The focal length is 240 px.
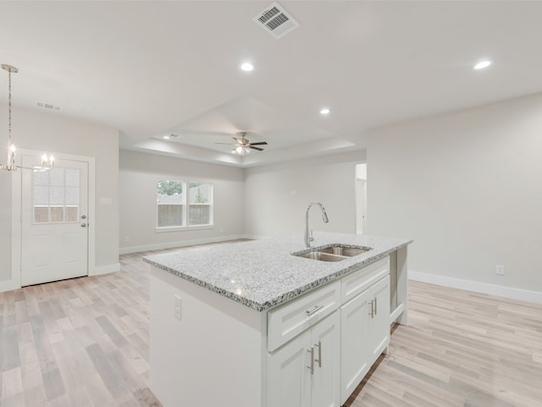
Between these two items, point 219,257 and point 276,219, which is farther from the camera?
point 276,219

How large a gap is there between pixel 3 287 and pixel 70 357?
2573 mm

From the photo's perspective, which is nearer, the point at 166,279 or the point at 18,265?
the point at 166,279

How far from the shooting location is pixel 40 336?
2.36m

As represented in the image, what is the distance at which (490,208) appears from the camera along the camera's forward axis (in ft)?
11.1

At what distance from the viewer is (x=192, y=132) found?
5.26 meters

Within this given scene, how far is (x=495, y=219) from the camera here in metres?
3.33

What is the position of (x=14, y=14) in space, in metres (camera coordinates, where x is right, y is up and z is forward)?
(-1.93, 1.42, 1.87)

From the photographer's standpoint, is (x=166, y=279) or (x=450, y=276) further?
(x=450, y=276)

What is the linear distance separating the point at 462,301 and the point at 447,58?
2.90m

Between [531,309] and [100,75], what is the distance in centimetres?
569

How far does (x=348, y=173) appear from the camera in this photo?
621cm

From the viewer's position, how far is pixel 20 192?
364 centimetres

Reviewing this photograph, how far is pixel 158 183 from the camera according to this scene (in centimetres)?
671

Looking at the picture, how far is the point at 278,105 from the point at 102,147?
3265mm

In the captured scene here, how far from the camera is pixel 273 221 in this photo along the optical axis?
784cm

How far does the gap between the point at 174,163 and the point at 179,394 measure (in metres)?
6.34

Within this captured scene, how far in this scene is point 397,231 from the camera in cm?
420

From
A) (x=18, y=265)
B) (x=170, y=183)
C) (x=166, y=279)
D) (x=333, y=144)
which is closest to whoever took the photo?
(x=166, y=279)

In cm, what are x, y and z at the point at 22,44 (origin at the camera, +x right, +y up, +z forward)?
(-221, 142, 221)

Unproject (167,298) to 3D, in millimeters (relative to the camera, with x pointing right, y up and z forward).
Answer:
(-638, -586, 1512)

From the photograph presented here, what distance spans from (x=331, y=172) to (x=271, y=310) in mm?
5916

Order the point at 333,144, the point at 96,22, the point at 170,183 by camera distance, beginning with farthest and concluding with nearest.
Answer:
1. the point at 170,183
2. the point at 333,144
3. the point at 96,22
